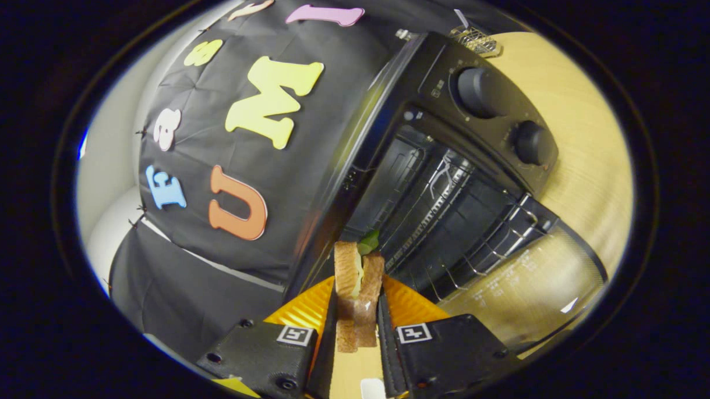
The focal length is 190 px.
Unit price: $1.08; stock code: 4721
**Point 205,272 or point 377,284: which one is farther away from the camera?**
point 205,272

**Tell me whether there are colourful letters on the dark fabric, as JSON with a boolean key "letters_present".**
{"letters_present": true}

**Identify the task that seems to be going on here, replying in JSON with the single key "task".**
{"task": "moving a sandwich into or out of a toaster oven with a gripper"}

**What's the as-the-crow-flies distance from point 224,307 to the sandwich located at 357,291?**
about 85 centimeters

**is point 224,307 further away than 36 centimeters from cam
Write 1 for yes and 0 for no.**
1

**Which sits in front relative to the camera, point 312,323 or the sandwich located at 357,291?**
point 312,323

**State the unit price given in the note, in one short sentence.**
The unit price is $1.08.

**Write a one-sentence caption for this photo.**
A fisheye view shows a gripper holding food in front of an open black appliance, beside dark fabric decorated with colourful letters.

